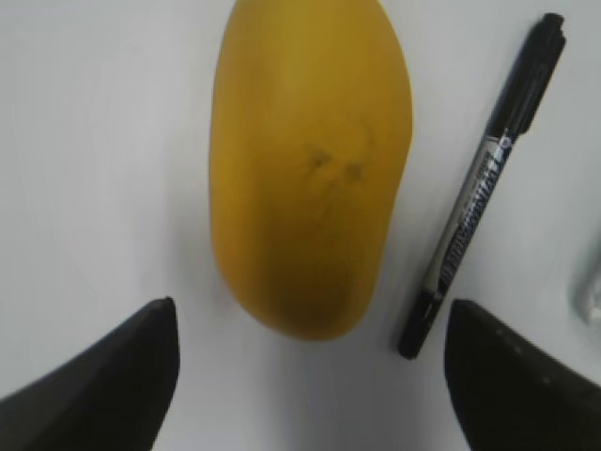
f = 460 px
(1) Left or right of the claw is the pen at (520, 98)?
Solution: I'd say right.
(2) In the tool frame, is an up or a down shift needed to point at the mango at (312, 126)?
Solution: The gripper should go up.
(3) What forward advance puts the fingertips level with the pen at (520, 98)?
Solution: The pen at (520, 98) is 7.4 centimetres ahead.
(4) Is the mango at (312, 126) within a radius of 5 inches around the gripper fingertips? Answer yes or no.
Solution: Yes.
